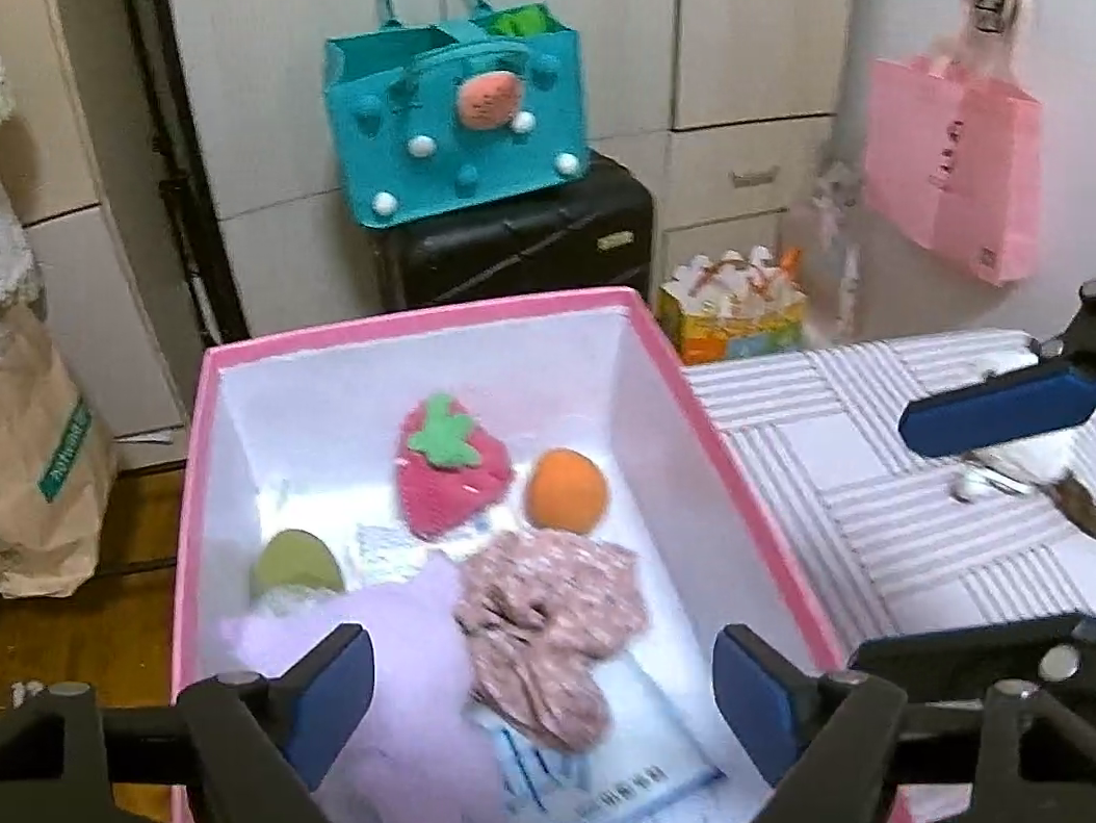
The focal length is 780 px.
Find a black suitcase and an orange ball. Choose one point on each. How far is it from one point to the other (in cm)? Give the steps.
Black suitcase: pixel (517, 243), depth ≈ 88.9 cm
Orange ball: pixel (569, 490), depth ≈ 36.8 cm
Difference in the image plane ≈ 26.8 cm
Depth difference = 88.9 - 36.8 = 52.1 cm
Distance = √(difference in the image plane² + depth difference²) = √(26.8² + 52.1²) = 58.6 cm
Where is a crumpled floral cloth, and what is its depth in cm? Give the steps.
Position in the image: (553, 623)
Edges: (512, 725), (575, 534)
Size in pixels = √((575 - 512)² + (725 - 534)²) = 201 px
Real size ≈ 7.6 cm
Depth = focal length · real size / size in pixels = 780 · 7.6 / 201 = 29.5 cm
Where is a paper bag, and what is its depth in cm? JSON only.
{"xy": [7, 483], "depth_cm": 81.3}
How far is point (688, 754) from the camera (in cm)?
28.9
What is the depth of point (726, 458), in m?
0.280
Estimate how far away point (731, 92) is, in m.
1.095
